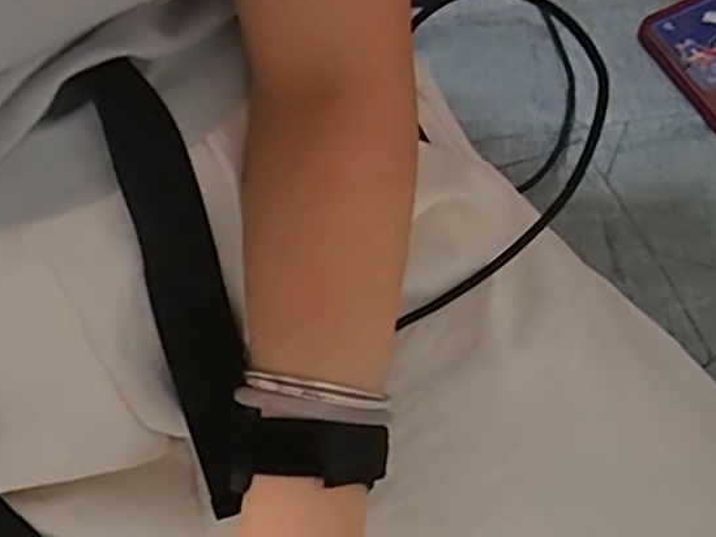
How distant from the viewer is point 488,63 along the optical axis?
0.542 metres

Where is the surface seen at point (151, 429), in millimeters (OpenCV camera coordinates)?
(-87, 70, 338)

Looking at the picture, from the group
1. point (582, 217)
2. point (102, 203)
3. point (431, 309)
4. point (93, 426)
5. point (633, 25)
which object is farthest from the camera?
point (633, 25)

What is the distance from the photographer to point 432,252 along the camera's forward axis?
367mm

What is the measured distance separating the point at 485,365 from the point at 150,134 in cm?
17.5

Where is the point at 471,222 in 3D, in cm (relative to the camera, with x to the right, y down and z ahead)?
(5.7, -2.3, 37.2)

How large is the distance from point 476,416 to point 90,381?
16.5 centimetres

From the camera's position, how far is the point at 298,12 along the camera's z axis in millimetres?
245

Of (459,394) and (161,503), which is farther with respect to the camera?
(161,503)

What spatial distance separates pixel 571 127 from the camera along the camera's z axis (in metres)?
0.515

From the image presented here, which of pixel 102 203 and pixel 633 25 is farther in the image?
pixel 633 25

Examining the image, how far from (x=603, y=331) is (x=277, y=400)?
185 mm

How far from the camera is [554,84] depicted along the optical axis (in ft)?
1.726

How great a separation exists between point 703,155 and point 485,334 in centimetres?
24.7

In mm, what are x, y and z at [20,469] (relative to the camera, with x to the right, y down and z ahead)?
(-143, 87, 343)

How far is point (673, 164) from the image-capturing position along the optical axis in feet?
1.623

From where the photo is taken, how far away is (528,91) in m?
0.525

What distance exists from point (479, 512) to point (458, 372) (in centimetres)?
6.7

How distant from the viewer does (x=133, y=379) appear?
324 millimetres

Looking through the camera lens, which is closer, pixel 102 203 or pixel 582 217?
pixel 102 203

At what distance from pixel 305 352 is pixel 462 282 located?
9.7cm

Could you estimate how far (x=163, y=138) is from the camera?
30.4 cm

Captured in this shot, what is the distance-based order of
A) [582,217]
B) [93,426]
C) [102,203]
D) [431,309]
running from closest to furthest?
[102,203] < [93,426] < [431,309] < [582,217]
